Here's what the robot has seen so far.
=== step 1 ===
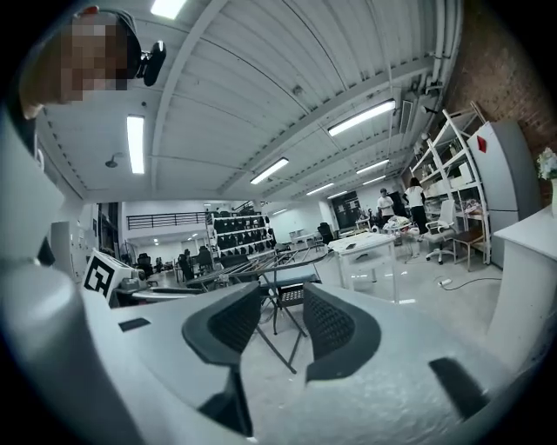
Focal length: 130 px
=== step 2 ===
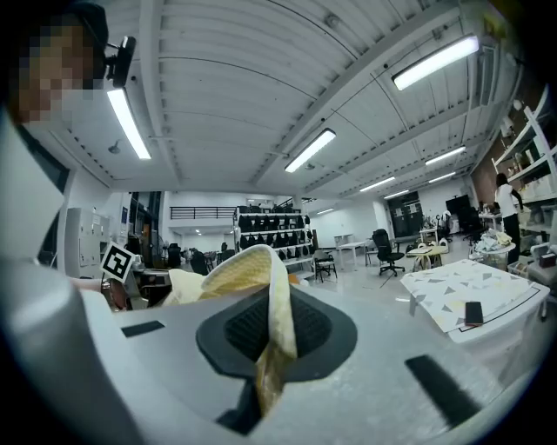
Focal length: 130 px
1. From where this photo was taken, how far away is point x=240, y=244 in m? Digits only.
2.68
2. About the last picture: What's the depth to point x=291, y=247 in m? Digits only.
3.28
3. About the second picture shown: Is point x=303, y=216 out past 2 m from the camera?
Yes.
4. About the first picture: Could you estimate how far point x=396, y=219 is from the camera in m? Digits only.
2.02
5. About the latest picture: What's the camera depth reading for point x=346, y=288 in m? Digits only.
2.41
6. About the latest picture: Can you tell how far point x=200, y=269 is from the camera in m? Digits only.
2.25
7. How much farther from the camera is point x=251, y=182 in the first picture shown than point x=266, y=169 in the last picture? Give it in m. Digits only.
0.54
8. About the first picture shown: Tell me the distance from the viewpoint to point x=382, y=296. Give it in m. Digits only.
1.25
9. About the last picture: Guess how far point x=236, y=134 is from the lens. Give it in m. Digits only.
1.87
